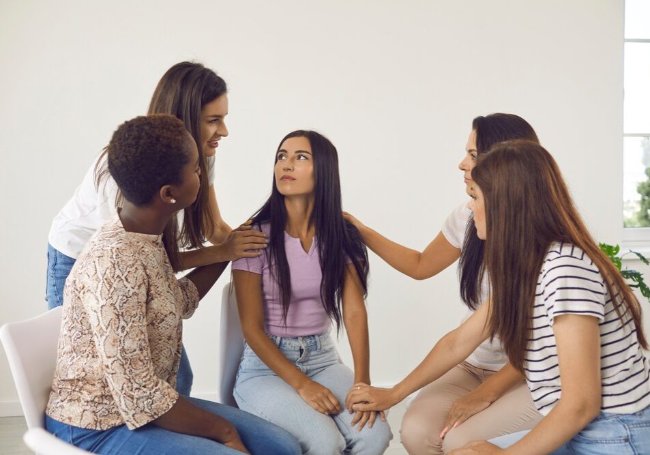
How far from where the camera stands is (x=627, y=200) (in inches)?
150

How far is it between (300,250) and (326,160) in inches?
11.6

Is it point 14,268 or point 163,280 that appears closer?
point 163,280

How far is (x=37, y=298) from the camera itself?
10.5ft

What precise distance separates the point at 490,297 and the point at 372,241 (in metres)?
0.75

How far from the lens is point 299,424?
161 centimetres

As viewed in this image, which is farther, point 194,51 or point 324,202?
point 194,51

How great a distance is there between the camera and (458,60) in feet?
11.1

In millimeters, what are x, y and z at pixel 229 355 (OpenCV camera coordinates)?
(-288, 384, 1911)

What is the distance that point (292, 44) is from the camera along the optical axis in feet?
10.8

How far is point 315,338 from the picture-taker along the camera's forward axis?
188 cm

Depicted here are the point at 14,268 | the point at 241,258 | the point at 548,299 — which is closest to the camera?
the point at 548,299

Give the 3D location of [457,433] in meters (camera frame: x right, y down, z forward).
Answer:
(0.34, 0.53, 1.63)

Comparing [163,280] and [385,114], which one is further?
[385,114]

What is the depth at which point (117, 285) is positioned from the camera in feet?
3.92

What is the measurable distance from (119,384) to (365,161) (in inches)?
92.5

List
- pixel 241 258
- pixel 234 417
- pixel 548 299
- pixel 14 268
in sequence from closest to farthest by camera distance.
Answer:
1. pixel 548 299
2. pixel 234 417
3. pixel 241 258
4. pixel 14 268

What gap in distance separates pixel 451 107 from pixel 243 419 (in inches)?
92.9

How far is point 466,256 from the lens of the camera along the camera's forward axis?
1.93 m

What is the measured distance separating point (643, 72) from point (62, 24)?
327cm

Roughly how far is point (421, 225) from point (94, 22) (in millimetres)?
1969

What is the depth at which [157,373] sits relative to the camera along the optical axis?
1334mm

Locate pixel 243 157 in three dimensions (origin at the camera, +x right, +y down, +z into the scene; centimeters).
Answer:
(-42, -37, 330)
